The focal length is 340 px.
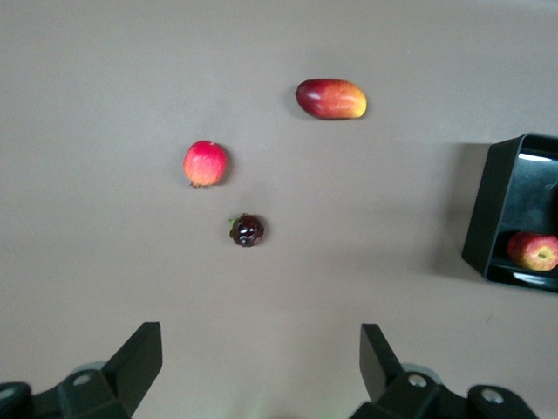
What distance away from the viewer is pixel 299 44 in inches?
23.72

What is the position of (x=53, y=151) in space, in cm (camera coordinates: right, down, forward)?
(-45.2, -12.2, 66.4)

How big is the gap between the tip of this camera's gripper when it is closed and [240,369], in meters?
0.609

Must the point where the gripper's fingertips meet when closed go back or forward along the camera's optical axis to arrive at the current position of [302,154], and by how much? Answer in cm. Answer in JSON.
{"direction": "forward", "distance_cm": 46.7}

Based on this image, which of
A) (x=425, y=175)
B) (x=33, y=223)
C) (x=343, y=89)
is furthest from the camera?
(x=33, y=223)

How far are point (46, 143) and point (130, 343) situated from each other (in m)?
0.698

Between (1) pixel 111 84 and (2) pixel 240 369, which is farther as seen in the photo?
(2) pixel 240 369

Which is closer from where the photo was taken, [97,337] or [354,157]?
[354,157]

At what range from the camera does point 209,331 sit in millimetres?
699

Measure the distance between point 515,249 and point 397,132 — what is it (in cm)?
29.3

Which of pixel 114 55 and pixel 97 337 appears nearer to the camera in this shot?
pixel 114 55

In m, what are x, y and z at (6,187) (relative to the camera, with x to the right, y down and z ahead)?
(-0.560, -0.053, 0.681)

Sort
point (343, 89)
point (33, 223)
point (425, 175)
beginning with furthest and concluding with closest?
point (33, 223)
point (425, 175)
point (343, 89)

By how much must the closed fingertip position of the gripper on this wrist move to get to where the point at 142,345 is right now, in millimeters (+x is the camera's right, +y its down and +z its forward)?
(-44, -11, -34)

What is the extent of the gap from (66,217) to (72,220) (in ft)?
0.045

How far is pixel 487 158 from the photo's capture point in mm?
607

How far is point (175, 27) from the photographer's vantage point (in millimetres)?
614

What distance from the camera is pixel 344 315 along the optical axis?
2.206ft

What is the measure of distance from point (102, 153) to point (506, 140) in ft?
2.389

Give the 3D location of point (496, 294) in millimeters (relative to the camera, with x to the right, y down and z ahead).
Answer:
(415, 157, 648)

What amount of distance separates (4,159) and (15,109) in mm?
102

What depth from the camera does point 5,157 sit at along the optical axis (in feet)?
2.205

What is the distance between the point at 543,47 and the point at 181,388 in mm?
951

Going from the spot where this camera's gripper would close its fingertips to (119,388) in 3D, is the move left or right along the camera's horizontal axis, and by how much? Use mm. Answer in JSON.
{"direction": "left", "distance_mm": 45}

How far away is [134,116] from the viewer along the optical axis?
0.643 meters

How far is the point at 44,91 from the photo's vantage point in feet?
2.125

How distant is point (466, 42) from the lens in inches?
22.97
